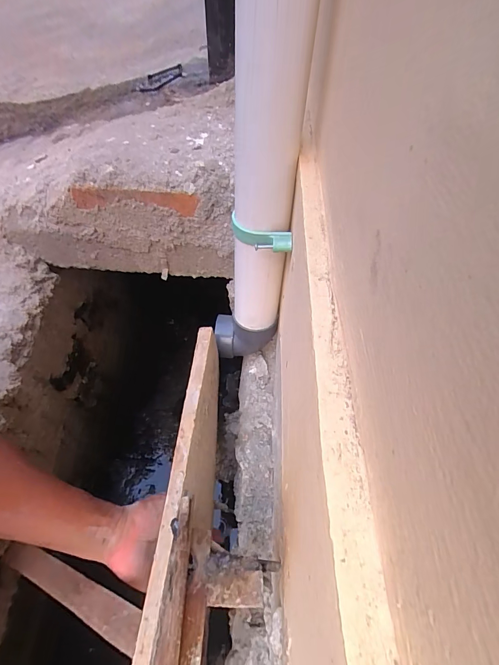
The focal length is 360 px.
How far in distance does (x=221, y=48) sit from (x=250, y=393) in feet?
1.750

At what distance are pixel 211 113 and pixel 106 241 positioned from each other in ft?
0.791

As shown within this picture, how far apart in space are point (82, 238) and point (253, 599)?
485 millimetres

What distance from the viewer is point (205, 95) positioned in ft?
1.855

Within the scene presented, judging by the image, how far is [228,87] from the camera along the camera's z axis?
1.736 feet

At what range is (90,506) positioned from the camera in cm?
38.2

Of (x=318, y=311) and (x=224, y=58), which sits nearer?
(x=318, y=311)

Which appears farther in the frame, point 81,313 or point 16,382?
point 81,313

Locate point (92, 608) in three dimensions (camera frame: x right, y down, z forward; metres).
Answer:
(-0.157, 0.276, 0.358)

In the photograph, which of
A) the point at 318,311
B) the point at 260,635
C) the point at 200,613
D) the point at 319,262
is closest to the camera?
the point at 318,311

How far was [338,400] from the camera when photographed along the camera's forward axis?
18.3 cm

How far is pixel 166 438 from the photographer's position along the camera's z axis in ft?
2.604

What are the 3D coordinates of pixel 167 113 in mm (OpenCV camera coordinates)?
(-129, -345, 564)

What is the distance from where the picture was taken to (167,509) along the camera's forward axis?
34.0cm

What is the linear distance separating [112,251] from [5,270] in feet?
0.551

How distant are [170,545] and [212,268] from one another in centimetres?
36.3

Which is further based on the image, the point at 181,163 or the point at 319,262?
the point at 181,163

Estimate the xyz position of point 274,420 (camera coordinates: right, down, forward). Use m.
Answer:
(0.033, 0.113, 0.465)

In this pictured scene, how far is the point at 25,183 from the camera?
515 mm

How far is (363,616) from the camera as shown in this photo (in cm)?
12.8

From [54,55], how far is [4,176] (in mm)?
492

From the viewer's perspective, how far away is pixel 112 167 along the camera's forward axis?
1.510 feet

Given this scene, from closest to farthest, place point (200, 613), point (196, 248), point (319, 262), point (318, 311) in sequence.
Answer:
point (318, 311) < point (319, 262) < point (200, 613) < point (196, 248)
